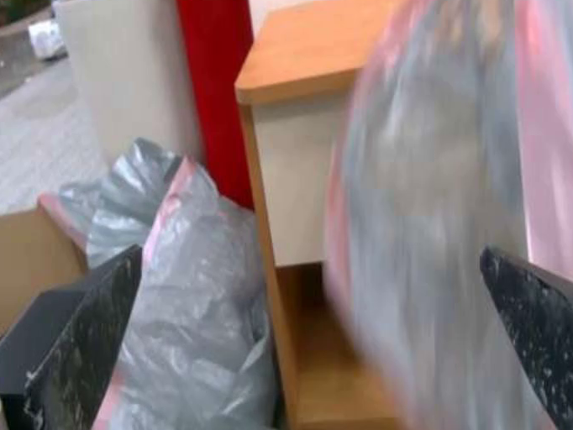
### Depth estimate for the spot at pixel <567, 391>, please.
0.09 m.

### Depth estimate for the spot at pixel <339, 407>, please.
0.58 m.

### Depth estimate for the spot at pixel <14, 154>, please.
1.92 m.

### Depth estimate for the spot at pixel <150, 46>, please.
0.94 m.

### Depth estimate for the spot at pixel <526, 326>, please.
0.10 m.

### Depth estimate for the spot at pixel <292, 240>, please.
0.46 m.

